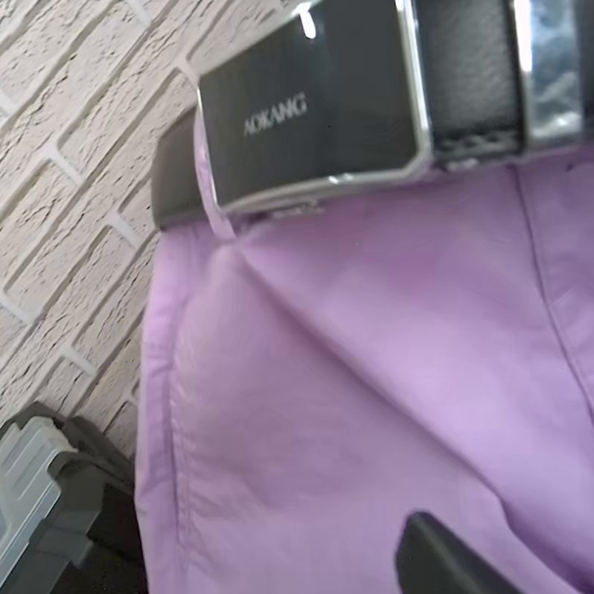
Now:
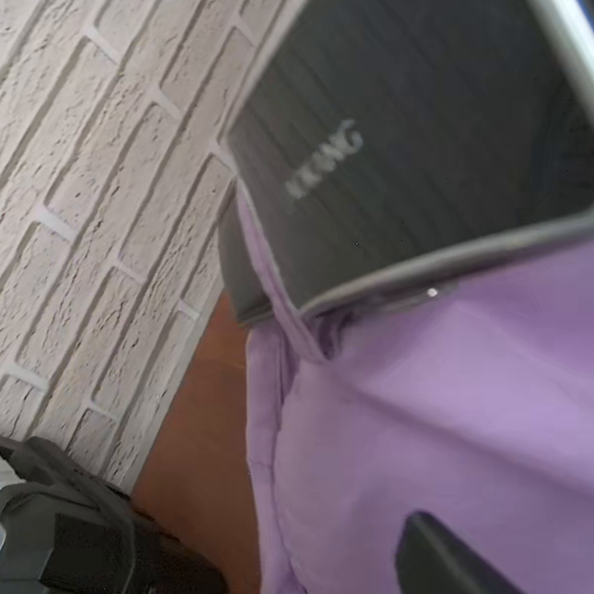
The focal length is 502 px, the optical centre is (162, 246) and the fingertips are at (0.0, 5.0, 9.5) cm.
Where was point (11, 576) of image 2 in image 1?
[62, 526]
